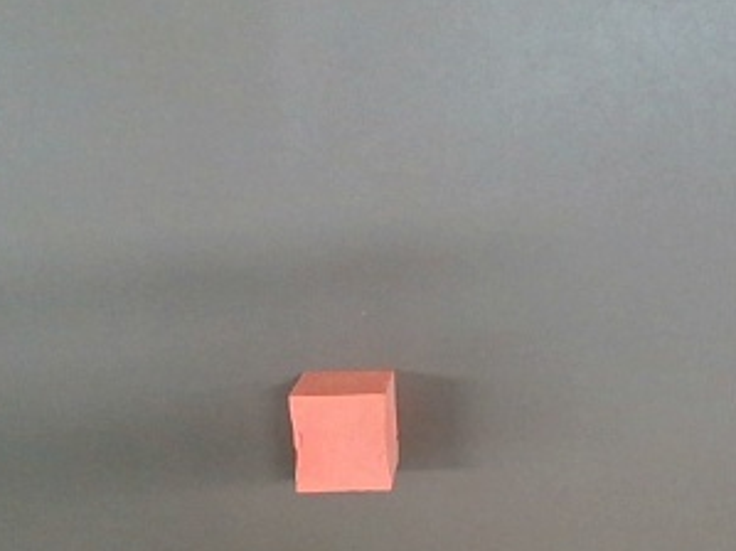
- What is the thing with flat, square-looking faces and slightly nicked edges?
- It is a pinkish-orange cube-shaped block.
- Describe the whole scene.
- A single salmon-coloured cube sits on a plain grey surface, towards the bottom of the view. Soft, dark shadows fall on the surface around it, and the rest of the surface is empty.
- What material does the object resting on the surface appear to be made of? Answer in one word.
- Foam
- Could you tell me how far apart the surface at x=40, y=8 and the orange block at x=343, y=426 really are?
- I get 31.1 cm.
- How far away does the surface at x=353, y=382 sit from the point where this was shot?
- 61.6 cm from the camera.
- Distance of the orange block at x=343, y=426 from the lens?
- The depth is 58.2 cm.
